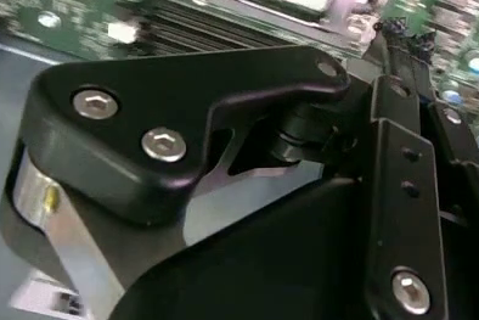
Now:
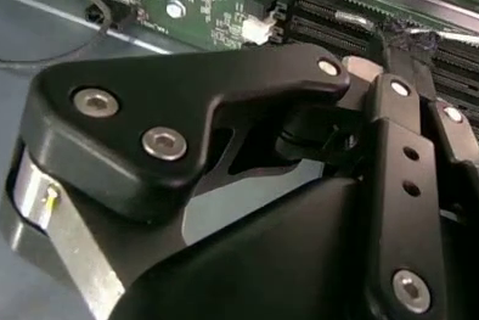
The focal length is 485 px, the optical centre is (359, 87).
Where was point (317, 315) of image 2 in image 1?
on the gripper
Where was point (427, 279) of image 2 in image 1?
on the gripper
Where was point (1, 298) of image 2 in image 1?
out of view
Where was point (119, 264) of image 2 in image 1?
on the gripper
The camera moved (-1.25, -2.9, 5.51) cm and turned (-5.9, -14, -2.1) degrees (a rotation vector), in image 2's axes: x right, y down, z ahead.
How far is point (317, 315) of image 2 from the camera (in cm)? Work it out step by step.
In image 1: it moves with the camera, so can't triangulate
Estimated depth ≈ 6.2 cm
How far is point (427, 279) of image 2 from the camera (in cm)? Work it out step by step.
In image 1: it moves with the camera, so can't triangulate
Estimated depth ≈ 6.5 cm
